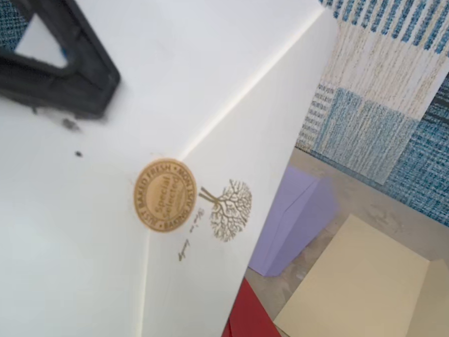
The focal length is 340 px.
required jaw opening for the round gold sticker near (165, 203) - 2.6 centimetres
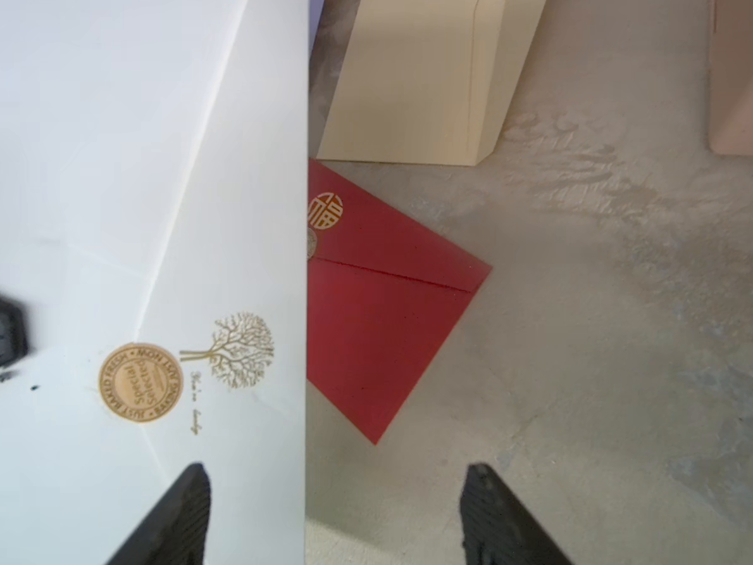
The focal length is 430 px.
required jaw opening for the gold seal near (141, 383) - 2.7 centimetres
